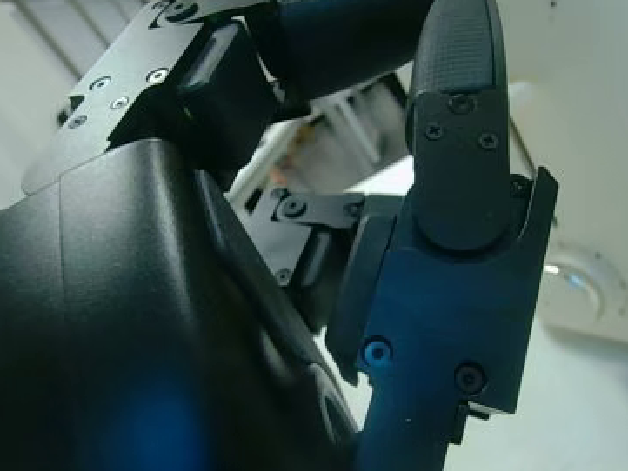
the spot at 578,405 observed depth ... 0.210 m
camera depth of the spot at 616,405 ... 0.198 m
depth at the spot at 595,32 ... 0.139 m
